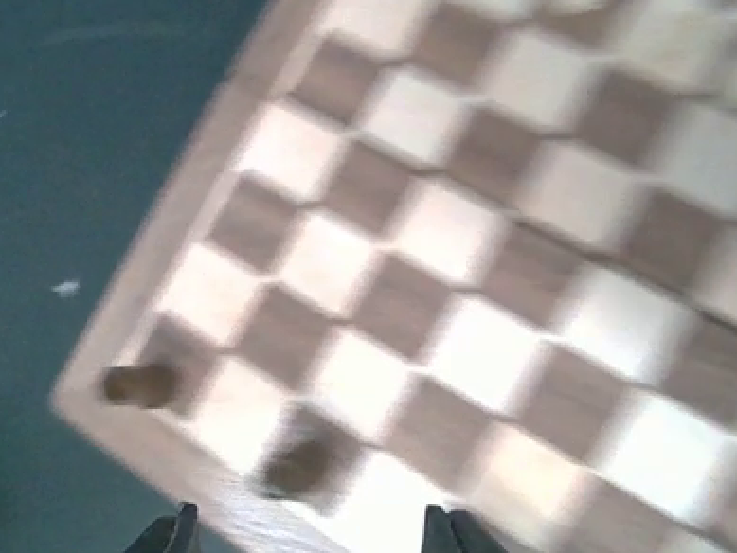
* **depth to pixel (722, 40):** 24 centimeters
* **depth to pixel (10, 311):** 30 centimeters
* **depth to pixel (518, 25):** 26 centimeters
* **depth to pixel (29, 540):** 29 centimeters
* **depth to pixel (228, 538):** 25 centimeters
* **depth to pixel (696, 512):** 23 centimeters
